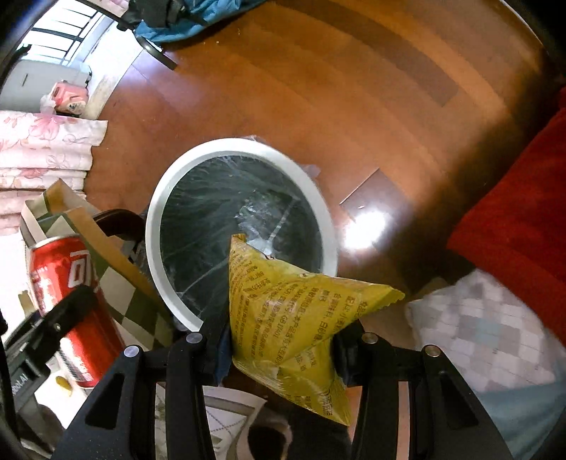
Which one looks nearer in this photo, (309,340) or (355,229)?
(309,340)

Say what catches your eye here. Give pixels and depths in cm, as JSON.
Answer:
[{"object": "yellow snack bag", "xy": [283, 318], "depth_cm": 7.1}]

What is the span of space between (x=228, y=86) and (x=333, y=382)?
63.4 cm

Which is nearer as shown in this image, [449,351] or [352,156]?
[449,351]

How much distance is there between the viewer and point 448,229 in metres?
0.383

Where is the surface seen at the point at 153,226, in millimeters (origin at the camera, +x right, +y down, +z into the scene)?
(-171, -17, 257)

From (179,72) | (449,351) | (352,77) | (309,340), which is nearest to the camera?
(309,340)

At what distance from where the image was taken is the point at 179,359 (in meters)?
0.061

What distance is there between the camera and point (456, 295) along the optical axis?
19.8 cm

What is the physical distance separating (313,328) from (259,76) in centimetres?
59.0

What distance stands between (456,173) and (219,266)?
0.531m

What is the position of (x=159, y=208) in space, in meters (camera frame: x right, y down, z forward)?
(-0.160, -0.041, 0.252)

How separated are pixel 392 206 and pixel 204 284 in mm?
392

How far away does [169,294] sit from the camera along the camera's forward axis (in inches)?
10.58

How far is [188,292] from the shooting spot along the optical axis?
0.959 feet

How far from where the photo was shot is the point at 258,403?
1.041 ft

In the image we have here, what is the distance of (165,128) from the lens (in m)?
0.539

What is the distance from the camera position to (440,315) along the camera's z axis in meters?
0.194
